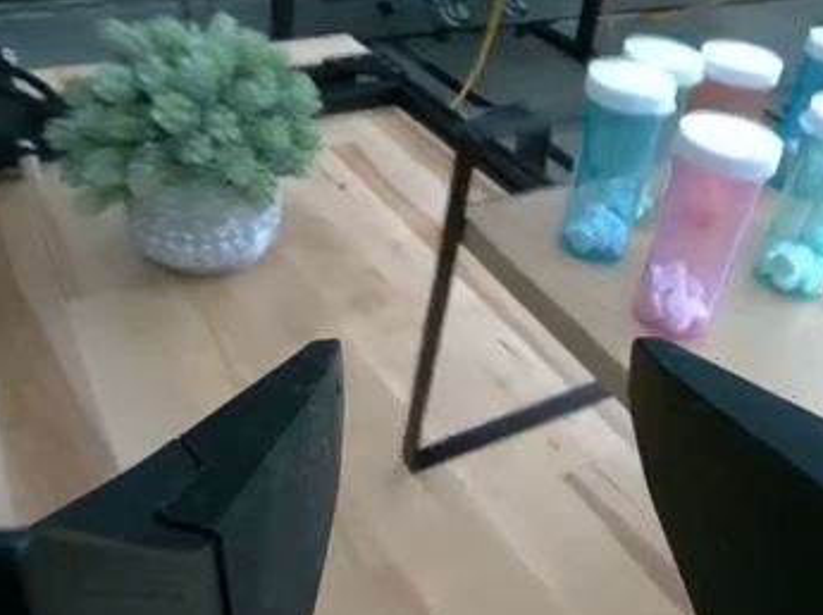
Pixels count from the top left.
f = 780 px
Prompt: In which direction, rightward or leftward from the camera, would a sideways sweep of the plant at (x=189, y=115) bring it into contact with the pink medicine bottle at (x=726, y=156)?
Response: rightward

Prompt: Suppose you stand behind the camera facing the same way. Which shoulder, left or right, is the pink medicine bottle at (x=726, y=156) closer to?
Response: right

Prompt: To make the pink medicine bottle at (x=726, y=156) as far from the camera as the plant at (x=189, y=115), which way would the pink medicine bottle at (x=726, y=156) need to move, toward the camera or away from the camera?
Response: away from the camera

